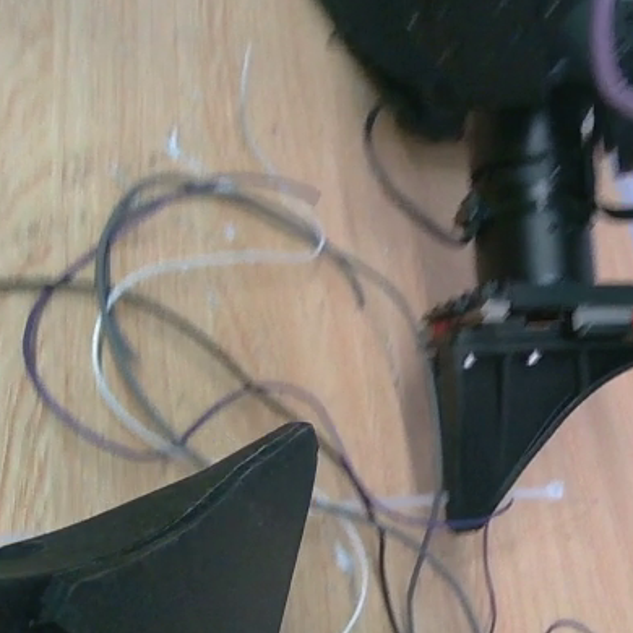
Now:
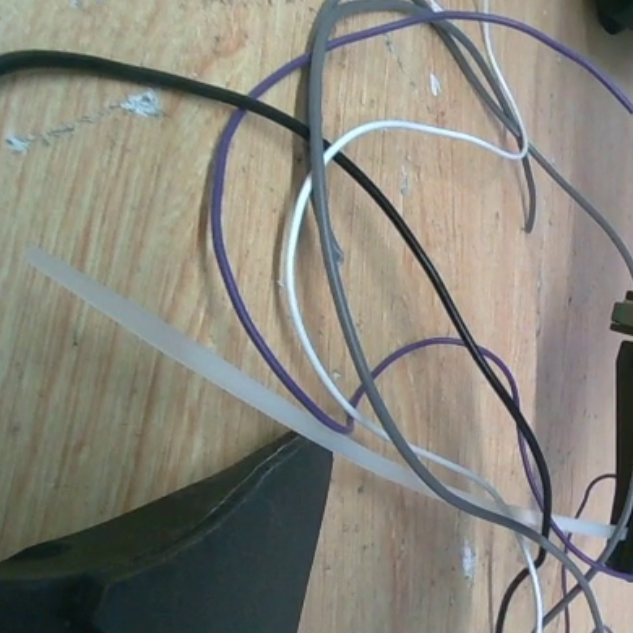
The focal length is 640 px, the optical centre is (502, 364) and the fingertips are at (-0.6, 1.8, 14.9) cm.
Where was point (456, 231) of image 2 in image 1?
[275, 322]
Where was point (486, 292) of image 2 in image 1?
[320, 360]
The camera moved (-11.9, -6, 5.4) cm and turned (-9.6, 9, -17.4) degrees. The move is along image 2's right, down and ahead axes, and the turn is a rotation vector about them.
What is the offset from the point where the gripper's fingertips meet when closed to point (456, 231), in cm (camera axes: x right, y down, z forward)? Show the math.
Same point in image 1: (275, 322)
Lens distortion: small
With the camera's turn undone = (275, 322) rotated by (9.6, -9, 17.4) degrees = (188, 116)
Disparity in x = 188 - 456 = -268 px
Pixels from centre = 188 - 502 = -314 px
Depth = (focal length * move right - pixels from centre * move ahead) / disparity = (640 * (-11.9) - (-314) * 5.4) / (-268) = (-7616 - (-1695.6)) / (-268) = -5920.4 / (-268) = 22.1 cm
Right of the camera = (x - centre x) * depth / focal length = (456 - 502) * 22.1 / 640 = -1.6 cm
Down from the camera = (y - centre y) * depth / focal length = (231 - 364) * 22.1 / 640 = -4.6 cm
From the fingertips = (right, down, depth) - fingertips = (-1.6, -4.6, 22.1) - (-0.6, 1.8, 14.9) = (-1.0, -6.4, 7.2) cm
Would the fingertips close on that exact spot? no
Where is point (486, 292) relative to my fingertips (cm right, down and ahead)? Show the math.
Same point in image 1: (320, 360)
Lens distortion: small
With the camera's turn undone = (320, 360) rotated by (9.6, -9, 17.4) degrees = (228, 174)
Disparity in x = 228 - 486 = -258 px
Pixels from centre = 228 - 502 = -274 px
Depth = (focal length * move right - pixels from centre * move ahead) / disparity = (640 * (-11.9) - (-274) * 5.4) / (-258) = (-7616 - (-1479.6)) / (-258) = -6136.4 / (-258) = 23.8 cm
Right of the camera = (x - centre x) * depth / focal length = (486 - 502) * 23.8 / 640 = -0.6 cm
Down from the camera = (y - centre y) * depth / focal length = (292 - 364) * 23.8 / 640 = -2.7 cm
From the fingertips = (right, down, depth) - fingertips = (-0.6, -2.7, 23.8) - (-0.6, 1.8, 14.9) = (0.0, -4.5, 8.9) cm
Would the fingertips close on that exact spot? no
